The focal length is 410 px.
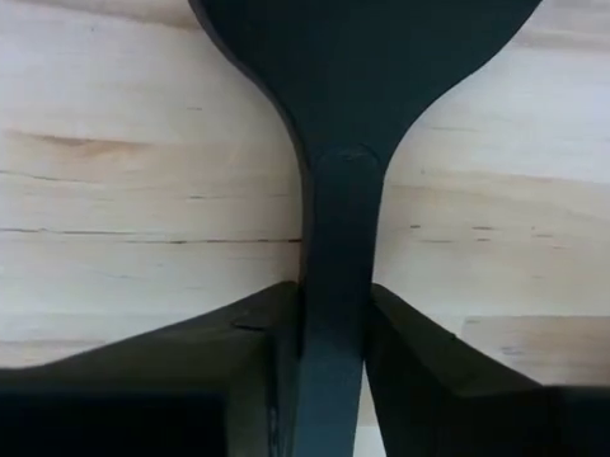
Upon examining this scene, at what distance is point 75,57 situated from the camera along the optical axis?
76 mm

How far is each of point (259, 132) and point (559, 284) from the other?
9.8 centimetres

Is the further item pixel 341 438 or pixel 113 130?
pixel 341 438

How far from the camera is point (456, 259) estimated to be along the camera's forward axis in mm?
111

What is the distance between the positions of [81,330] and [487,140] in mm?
108

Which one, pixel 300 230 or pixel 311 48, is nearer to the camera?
pixel 311 48

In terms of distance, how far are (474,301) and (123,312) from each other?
94mm

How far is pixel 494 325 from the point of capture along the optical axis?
0.124 m

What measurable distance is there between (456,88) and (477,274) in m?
0.051

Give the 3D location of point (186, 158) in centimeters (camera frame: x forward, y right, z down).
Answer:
(8.7, -2.5, -1.5)

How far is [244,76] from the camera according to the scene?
3.27 inches

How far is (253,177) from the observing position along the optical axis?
92mm

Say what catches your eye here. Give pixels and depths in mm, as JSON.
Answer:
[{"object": "pale wooden table", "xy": [73, 191], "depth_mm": 85}, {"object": "black broad-headed plastic utensil", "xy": [355, 76], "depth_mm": 81}]

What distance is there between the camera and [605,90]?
3.91 inches

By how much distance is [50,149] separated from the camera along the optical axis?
0.081m

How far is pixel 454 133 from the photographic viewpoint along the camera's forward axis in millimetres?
97

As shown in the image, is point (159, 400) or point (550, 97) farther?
point (550, 97)

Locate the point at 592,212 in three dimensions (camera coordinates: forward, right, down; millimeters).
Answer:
(113, 77, -4)
